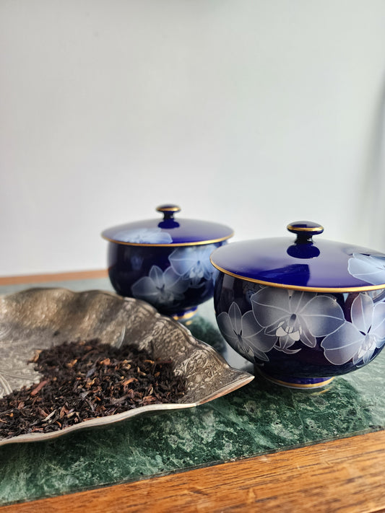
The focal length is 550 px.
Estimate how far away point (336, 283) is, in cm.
32.0
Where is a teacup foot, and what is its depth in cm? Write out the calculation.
Position in the image: (297, 381)
Edge pixels: (259, 373), (329, 382)
Size in pixels = sqrt((329 - 259)^2 + (382 - 373)^2) = 71 px
True size: about 4.7 cm
Depth = focal length * true size / size in pixels = 550 * 4.7 / 71 = 36.4 cm
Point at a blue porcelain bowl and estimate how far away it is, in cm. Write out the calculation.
Position in the image: (165, 261)
Edge pixels: (107, 258), (210, 262)
Size in pixels = sqrt((210 - 107)^2 + (262 - 258)^2) = 103 px
True size: about 8.3 cm
Depth = focal length * true size / size in pixels = 550 * 8.3 / 103 = 44.3 cm
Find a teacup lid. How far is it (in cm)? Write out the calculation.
Position in the image: (168, 231)
Edge pixels: (102, 232), (232, 231)
Size in pixels = sqrt((232 - 102)^2 + (232 - 231)^2) = 130 px
True size: about 10.7 cm
Depth = focal length * true size / size in pixels = 550 * 10.7 / 130 = 45.3 cm
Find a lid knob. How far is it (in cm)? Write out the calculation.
Position in the image: (305, 230)
Edge pixels: (287, 229), (323, 230)
Size in pixels = sqrt((323 - 287)^2 + (230 - 229)^2) = 36 px
True size: about 2.3 cm
Depth = focal length * true size / size in pixels = 550 * 2.3 / 36 = 35.1 cm
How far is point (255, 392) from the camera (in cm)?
36.7
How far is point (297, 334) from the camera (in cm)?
32.9
